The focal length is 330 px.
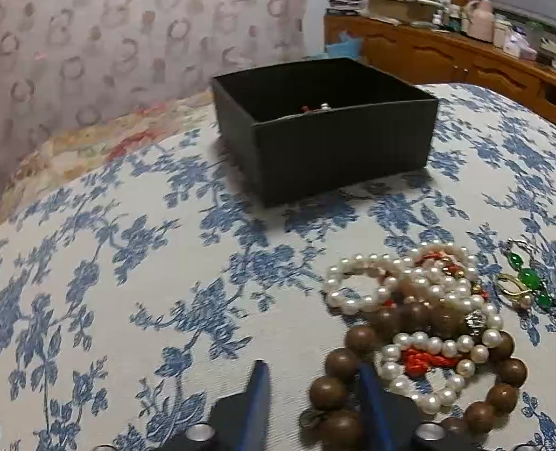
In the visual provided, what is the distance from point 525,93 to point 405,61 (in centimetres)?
70.3

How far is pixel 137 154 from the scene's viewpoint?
290 mm

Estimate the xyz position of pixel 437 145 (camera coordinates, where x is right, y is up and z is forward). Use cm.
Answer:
(13.4, 7.4, 25.9)

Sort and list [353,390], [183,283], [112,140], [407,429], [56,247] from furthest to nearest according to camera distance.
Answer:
[112,140], [56,247], [183,283], [353,390], [407,429]

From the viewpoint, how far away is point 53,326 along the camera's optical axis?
153 millimetres

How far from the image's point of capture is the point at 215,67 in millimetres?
1917

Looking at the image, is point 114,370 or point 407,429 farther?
point 114,370

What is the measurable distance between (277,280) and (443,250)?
0.284ft

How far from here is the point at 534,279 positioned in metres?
0.140

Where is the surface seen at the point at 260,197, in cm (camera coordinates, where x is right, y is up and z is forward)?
(-1.1, 1.7, 20.5)

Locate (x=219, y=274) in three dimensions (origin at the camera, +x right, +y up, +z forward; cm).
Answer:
(-3.0, -2.5, 16.8)

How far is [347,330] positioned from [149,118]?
1272 mm

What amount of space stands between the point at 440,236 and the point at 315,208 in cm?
7.6

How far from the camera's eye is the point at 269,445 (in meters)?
0.102

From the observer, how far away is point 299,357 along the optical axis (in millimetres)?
129

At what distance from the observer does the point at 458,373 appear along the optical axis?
4.32 inches

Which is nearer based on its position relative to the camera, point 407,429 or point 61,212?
point 407,429

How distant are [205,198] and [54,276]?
0.117 meters

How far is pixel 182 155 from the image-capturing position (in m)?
0.276

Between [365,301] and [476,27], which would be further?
[476,27]

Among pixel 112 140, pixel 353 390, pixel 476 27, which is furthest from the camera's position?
pixel 476 27

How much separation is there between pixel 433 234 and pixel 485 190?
0.075m

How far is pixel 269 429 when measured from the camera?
0.107 m
